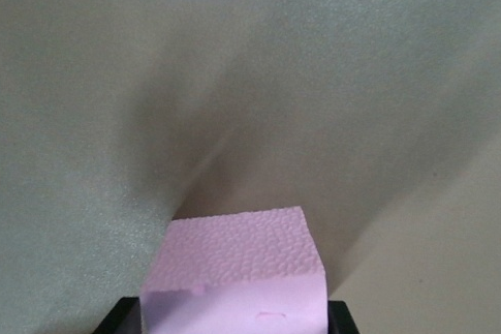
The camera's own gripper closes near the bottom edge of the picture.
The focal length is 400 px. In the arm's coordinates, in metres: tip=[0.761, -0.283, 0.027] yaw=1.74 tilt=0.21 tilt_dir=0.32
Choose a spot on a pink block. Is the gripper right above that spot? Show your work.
Pink block: pixel (235, 326)
Where the gripper would land: (233, 327)
Offset right in the picture ≈ 0.002 m
Offset up in the picture ≈ 0.022 m
Picture right, in the arm's axes = (cos(yaw), sin(yaw)) = (cos(1.74), sin(1.74)) = (-0.168, 0.986)
Picture up, in the arm's axes = (-sin(yaw), cos(yaw)) = (-0.986, -0.168)
Move = offset right * picture right + offset up * picture up = 0.002 * (-0.168, 0.986) + 0.022 * (-0.986, -0.168) = (-0.022, -0.002) m
New position = tip + move = (0.761, -0.283) + (-0.022, -0.002) = (0.739, -0.285) m
Distance to move = sqrt((-0.022)^2 + (-0.002)^2) = 0.022 m
Lined up (within 0.02 m)? 0.022 >= 0.02, so no
